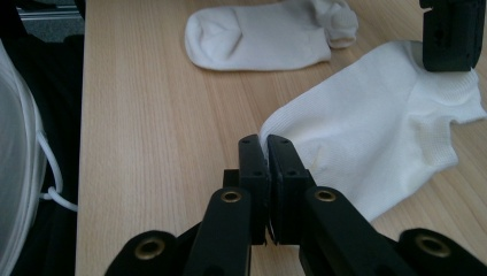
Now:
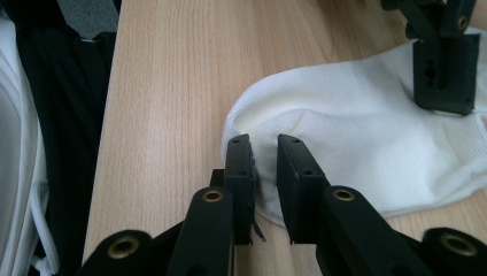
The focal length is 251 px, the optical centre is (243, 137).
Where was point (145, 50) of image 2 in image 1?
[110, 27]
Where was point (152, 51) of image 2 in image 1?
[115, 28]
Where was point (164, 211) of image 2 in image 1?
[134, 115]
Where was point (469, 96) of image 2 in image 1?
moved
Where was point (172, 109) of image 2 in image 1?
[133, 60]
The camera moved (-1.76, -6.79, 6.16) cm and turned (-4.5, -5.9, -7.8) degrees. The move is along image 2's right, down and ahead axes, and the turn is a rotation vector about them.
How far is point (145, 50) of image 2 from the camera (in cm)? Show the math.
In image 1: (110, 27)
Lens distortion: small
Without the rotation = (110, 27) rotated by (4.5, 5.9, 7.8) degrees = (154, -7)
Disparity in y = -7 − 50 = -57 px
Pixels from centre = -7 − 137 = -144 px
Depth = (focal length × move down − pixels from centre × move ahead) / disparity = (251 × (-6.79) − (-144) × 6.16) / (-57) = (-1704.29 − (-887.04)) / (-57) = -817.25 / (-57) = 14.3 cm
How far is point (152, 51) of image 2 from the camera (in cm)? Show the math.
In image 1: (115, 28)
Lens distortion: small
Without the rotation = (115, 28) rotated by (4.5, 5.9, 7.8) degrees = (159, -6)
Disparity in y = -6 − 51 = -57 px
Pixels from centre = -6 − 137 = -143 px
Depth = (focal length × move down − pixels from centre × move ahead) / disparity = (251 × (-6.79) − (-143) × 6.16) / (-57) = (-1704.29 − (-880.88)) / (-57) = -823.41 / (-57) = 14.4 cm
